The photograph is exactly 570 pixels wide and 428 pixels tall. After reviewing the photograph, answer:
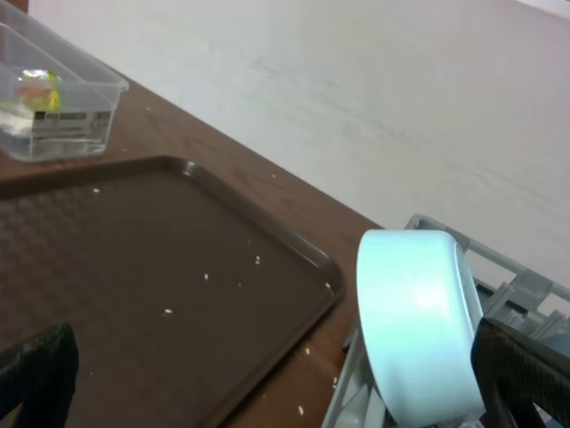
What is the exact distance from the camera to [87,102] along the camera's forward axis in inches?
16.60

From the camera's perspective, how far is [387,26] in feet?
1.80

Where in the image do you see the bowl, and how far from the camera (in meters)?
(416, 321), 0.189 meters

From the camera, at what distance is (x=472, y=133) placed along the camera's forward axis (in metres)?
0.54

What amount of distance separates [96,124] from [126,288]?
0.23 m

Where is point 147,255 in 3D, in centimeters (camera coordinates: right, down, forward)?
(-13.0, 3.9, 36.2)

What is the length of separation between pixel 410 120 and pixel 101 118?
41.9 cm

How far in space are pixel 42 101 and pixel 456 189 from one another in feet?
1.75

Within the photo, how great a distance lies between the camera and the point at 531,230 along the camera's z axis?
53.4cm

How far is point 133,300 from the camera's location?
0.31 meters

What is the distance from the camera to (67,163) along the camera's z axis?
44.5 centimetres

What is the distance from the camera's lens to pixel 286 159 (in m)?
0.67

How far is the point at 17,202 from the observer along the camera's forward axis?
1.162 ft

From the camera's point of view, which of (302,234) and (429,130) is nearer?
(302,234)

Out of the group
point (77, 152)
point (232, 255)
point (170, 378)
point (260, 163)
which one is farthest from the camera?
point (260, 163)

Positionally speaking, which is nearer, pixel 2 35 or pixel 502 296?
pixel 502 296

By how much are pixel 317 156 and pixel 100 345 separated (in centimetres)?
46.2

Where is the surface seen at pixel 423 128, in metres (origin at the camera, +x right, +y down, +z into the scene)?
(0.201, -0.124, 0.563)
